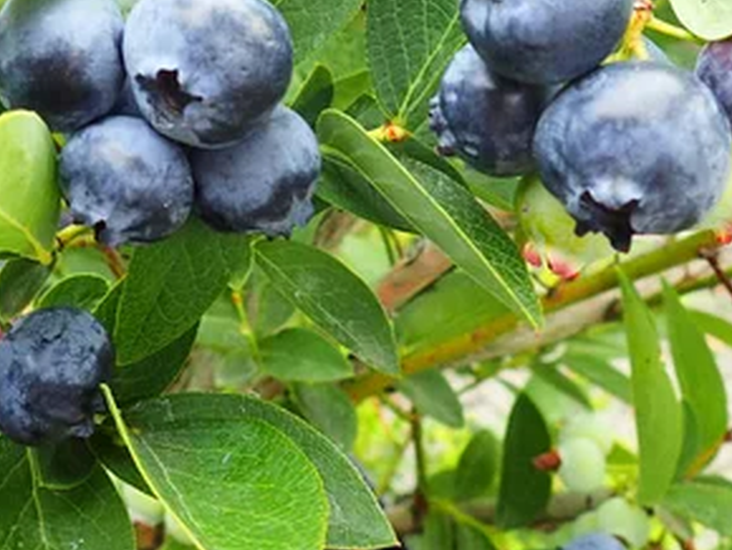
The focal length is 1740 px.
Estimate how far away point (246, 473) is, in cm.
18.3
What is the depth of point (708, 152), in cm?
16.0
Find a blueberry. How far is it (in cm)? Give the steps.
Location: (634, 150)
Edges: (536, 152), (730, 150)
Size in the image = sqrt((730 - 536)**2 + (152 - 150)**2) = 194 px
True size ~ 1.8 cm
Depth = focal length * true size / size in the image = 1740 * 1.8 / 194 = 16.1 cm
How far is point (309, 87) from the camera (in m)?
0.206
